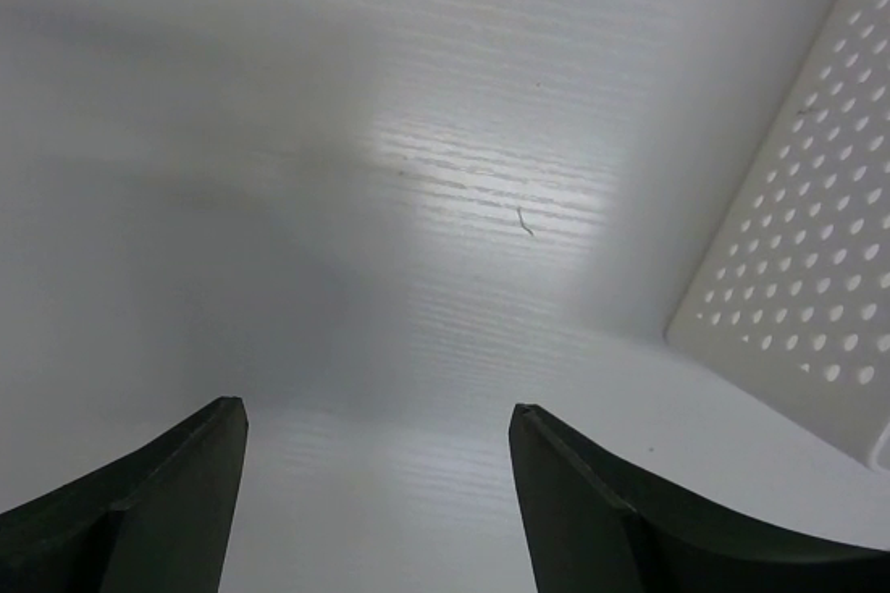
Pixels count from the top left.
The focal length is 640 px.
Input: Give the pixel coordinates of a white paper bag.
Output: not in frame
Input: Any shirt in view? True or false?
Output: false
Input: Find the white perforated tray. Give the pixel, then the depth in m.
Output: column 810, row 286, 0.18 m
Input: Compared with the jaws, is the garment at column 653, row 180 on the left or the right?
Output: not in frame
